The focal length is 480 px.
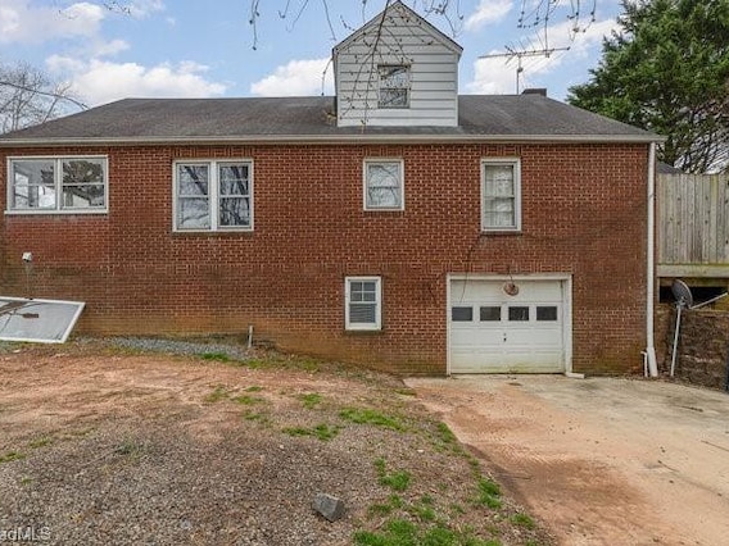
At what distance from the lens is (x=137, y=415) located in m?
5.18

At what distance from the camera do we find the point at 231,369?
8085 mm

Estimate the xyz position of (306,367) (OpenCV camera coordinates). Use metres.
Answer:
(-1.10, 1.77, 9.10)

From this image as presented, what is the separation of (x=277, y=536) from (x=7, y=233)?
10.0m

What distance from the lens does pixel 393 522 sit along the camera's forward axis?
3.34m

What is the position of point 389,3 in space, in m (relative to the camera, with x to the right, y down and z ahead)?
(0.15, -1.65, 2.94)

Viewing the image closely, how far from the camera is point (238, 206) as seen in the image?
10146mm

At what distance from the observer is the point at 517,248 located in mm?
9950

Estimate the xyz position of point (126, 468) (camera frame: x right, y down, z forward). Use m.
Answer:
(-1.85, 1.52, 3.78)

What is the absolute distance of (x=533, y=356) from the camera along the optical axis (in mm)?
10094

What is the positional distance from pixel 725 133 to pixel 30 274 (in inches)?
975

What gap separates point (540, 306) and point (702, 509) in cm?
625

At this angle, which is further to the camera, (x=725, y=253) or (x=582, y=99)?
(x=582, y=99)

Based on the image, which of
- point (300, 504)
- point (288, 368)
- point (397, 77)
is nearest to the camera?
point (300, 504)

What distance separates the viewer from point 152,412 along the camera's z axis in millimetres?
5356

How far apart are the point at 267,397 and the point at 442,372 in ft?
15.2

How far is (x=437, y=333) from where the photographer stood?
9.92 meters

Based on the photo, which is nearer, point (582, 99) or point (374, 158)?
point (374, 158)

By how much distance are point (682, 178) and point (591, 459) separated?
7.76 metres

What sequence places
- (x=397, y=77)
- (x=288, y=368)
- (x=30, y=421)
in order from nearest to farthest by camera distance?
(x=30, y=421)
(x=288, y=368)
(x=397, y=77)

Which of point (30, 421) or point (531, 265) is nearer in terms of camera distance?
point (30, 421)

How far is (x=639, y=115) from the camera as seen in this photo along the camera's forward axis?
21.2 meters

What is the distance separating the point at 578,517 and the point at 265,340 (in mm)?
7192
